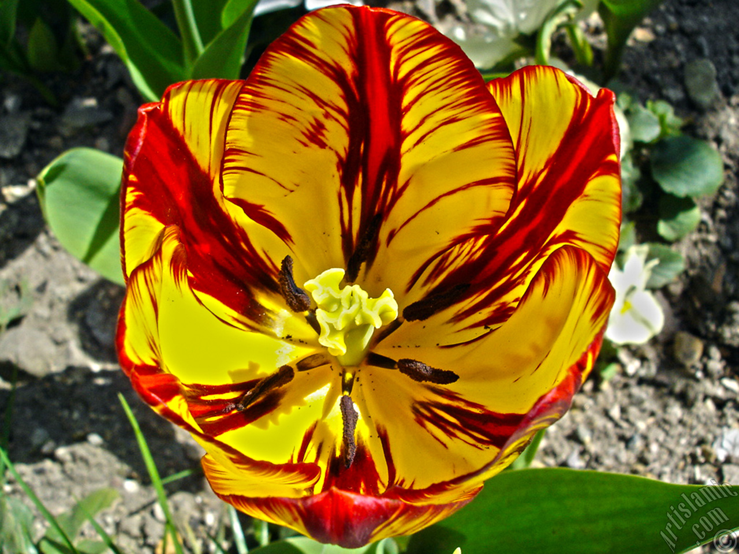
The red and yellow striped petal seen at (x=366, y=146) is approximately 52 mm in width.
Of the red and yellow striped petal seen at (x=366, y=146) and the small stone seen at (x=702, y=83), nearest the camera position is the red and yellow striped petal.
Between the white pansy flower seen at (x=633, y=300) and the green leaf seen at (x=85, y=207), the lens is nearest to the green leaf.
